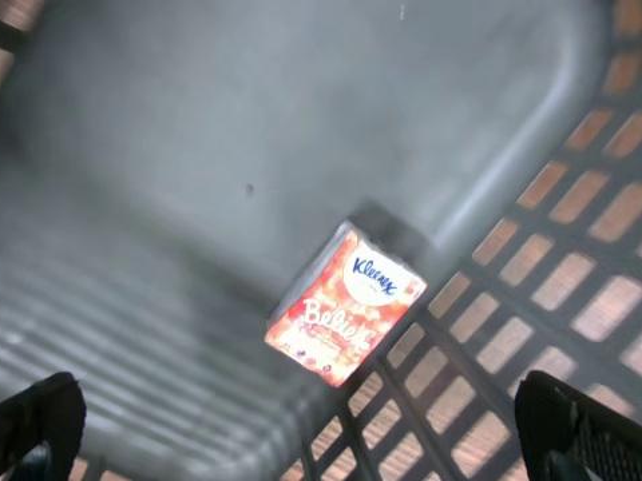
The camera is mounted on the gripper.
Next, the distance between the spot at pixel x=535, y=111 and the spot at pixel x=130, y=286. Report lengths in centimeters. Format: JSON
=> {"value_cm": 23.5}
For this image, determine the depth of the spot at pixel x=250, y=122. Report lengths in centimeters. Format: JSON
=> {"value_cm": 21.5}
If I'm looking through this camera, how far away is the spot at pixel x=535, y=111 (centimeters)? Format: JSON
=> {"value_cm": 23.0}
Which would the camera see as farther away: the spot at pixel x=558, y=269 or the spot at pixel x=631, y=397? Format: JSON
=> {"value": "spot at pixel x=558, y=269"}
